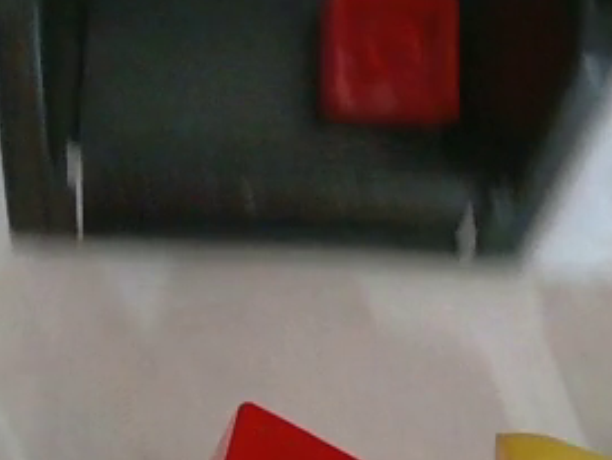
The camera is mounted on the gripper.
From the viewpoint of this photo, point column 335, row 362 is 0.237 m away.
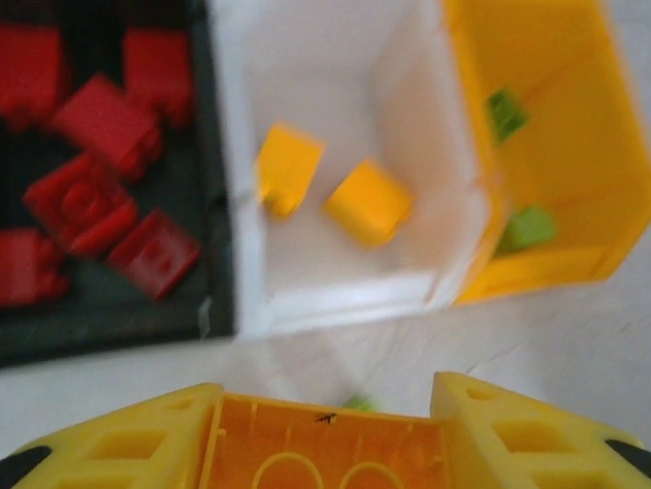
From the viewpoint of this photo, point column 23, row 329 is 0.166 m away.
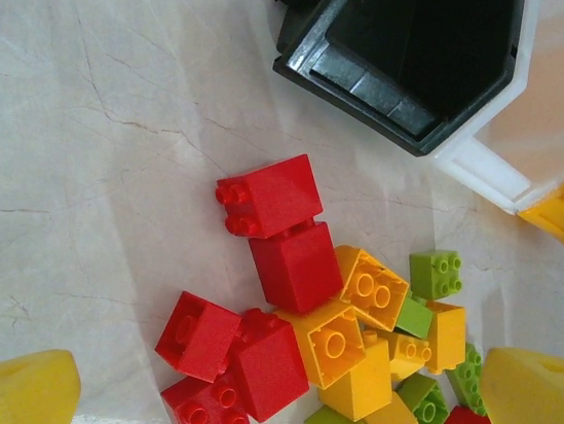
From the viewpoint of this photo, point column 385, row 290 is 0.238 m away.
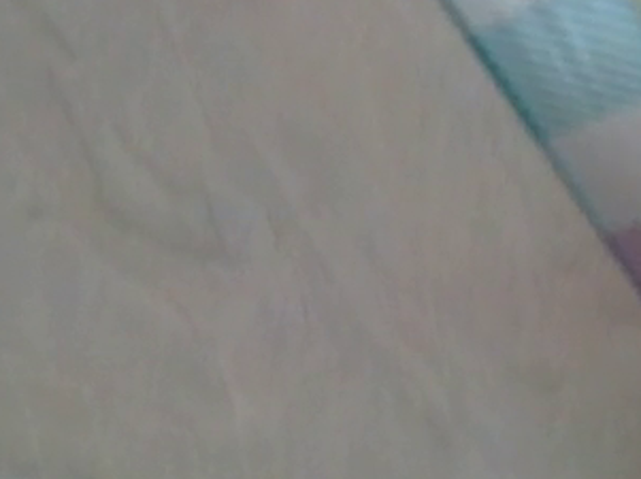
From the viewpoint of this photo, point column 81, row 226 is 0.282 m away.
